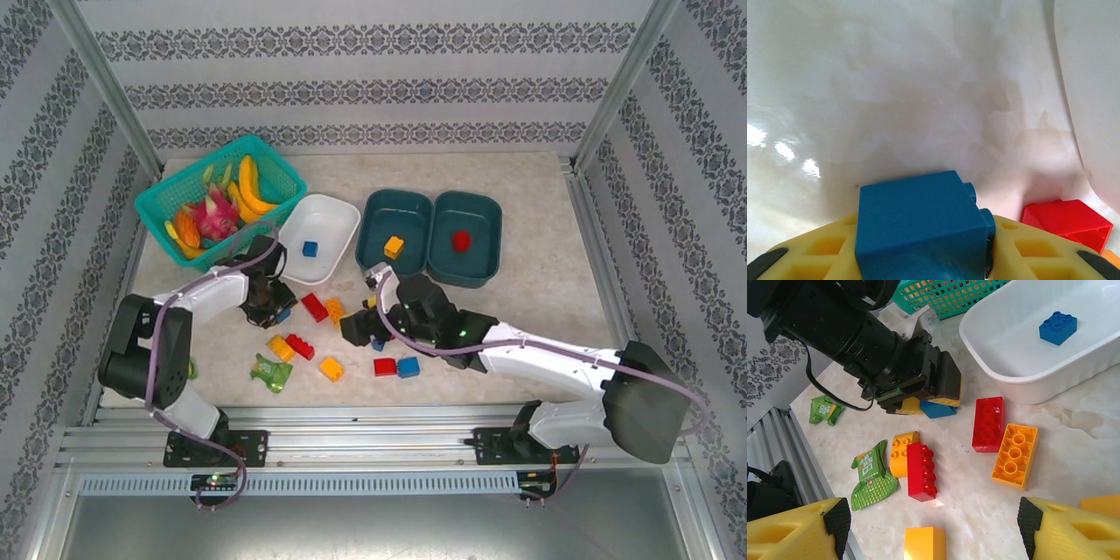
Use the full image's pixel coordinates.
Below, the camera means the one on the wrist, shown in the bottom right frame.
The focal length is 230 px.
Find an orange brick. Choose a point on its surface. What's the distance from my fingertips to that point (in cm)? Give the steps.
Where the fingertips would meet: pixel (935, 508), depth ≈ 9.3 cm
Orange brick: pixel (1015, 455), depth ≈ 23.9 cm
Forward = object depth - fingertip depth = 23.9 - 9.3 = 14.6 cm
Right of the fingertips ≈ 8.5 cm
Down from the fingertips ≈ -0.1 cm
Straight-line distance = sqrt(forward^2 + right^2 + down^2) = sqrt(14.6^2 + 8.5^2 + (-0.1)^2) = 16.9 cm
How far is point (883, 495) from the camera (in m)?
0.296
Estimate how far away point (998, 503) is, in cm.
23.7
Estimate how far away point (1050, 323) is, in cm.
29.1
